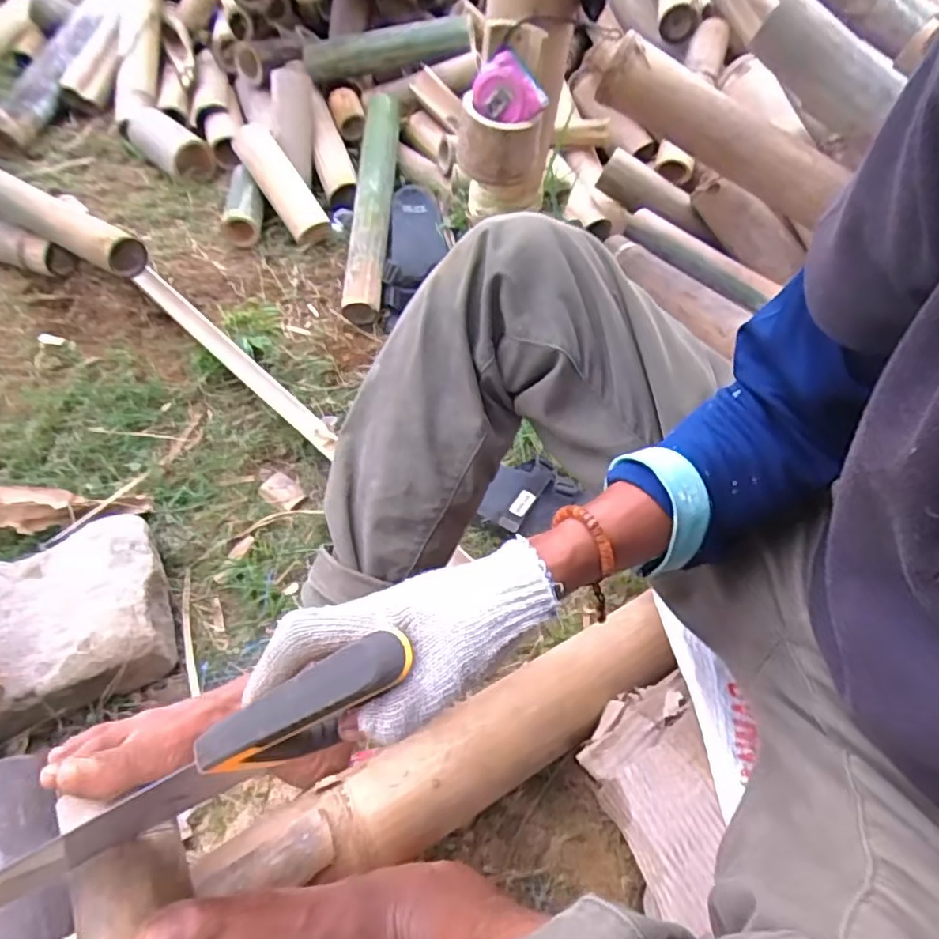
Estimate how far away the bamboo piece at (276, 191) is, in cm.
102.2
